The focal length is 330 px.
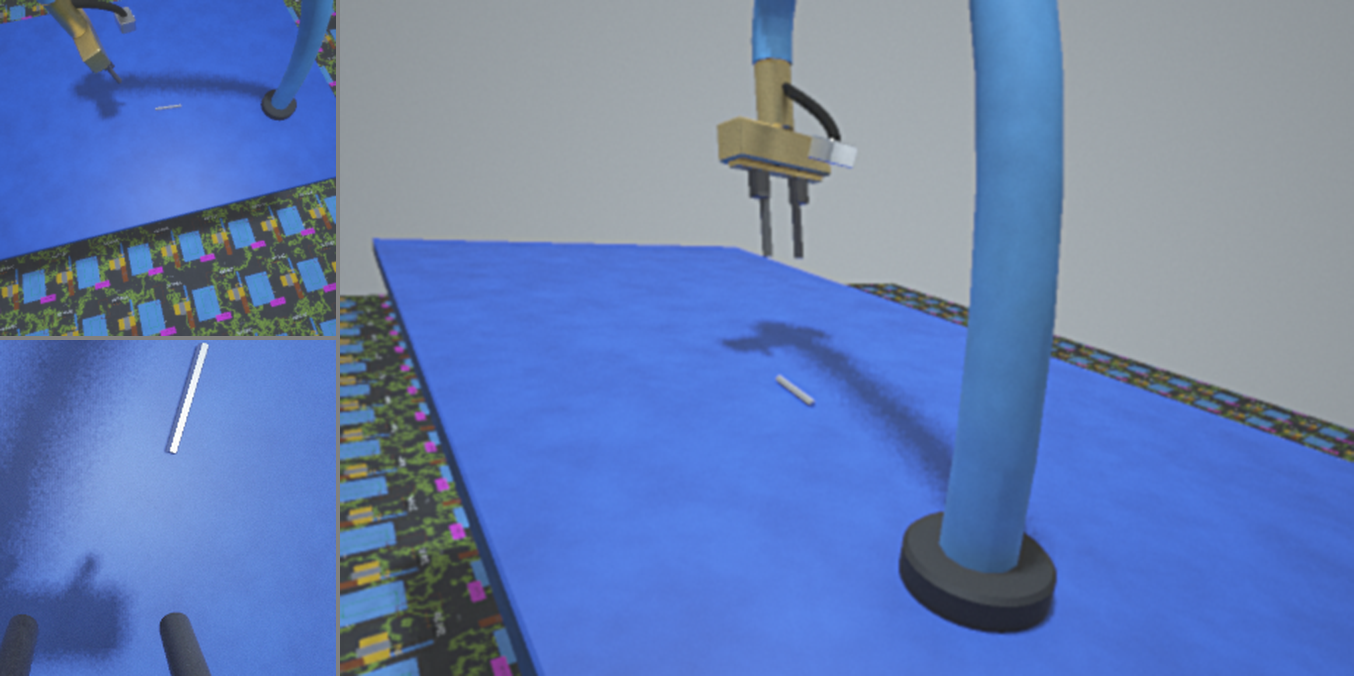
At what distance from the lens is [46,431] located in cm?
20.7

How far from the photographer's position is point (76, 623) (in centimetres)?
22.2

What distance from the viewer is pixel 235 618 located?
254mm

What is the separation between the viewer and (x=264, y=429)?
24.9cm

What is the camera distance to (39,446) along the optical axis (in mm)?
206

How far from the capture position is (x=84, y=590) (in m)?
0.221

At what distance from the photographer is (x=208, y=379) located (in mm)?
235

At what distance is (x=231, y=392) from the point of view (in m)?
0.240

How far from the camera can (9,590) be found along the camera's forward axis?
0.679ft
